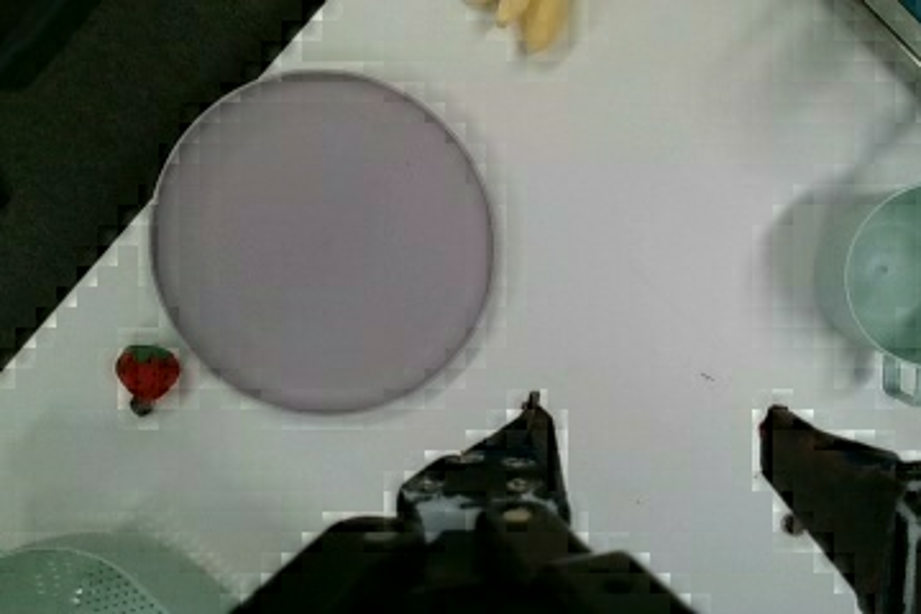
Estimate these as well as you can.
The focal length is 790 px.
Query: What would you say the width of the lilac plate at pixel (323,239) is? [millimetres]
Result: 219 millimetres
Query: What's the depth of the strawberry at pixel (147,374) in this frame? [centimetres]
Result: 51.9 centimetres
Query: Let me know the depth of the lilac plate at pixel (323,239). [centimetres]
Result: 51.3 centimetres
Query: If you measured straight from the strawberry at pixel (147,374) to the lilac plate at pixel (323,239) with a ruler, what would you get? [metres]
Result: 0.146 metres
